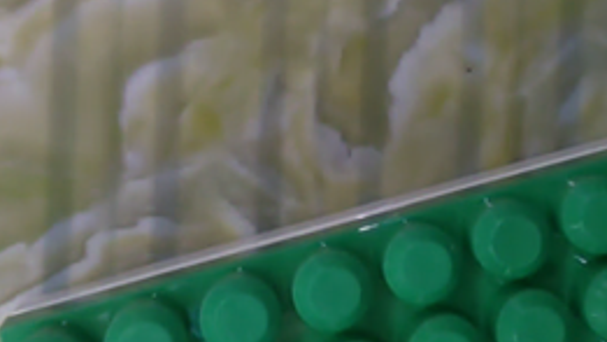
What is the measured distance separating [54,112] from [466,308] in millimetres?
171

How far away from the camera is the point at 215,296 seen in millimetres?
350

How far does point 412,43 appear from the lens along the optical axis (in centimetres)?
41.2

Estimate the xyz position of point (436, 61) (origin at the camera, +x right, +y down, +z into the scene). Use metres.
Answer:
(0.053, -0.043, 0.413)

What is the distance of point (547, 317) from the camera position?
356 mm

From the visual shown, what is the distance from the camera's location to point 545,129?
1.373 ft

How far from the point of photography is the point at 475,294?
1.189 ft

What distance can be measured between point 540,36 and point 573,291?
0.108 meters

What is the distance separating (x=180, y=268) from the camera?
387mm

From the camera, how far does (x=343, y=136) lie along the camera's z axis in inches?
16.24

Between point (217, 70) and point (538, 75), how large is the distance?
12.8cm

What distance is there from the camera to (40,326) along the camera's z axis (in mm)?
355

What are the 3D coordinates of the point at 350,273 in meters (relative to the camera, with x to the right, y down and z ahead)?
(0.015, 0.034, 0.350)

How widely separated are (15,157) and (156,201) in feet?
0.183

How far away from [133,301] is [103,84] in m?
0.093

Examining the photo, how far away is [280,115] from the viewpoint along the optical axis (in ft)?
1.345

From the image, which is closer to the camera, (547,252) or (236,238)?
(547,252)

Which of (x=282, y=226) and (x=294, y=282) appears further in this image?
(x=282, y=226)

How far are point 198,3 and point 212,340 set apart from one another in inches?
5.20

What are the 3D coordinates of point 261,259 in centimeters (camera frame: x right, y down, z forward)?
(-1.4, 3.0, 36.3)

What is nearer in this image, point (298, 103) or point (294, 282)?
point (294, 282)
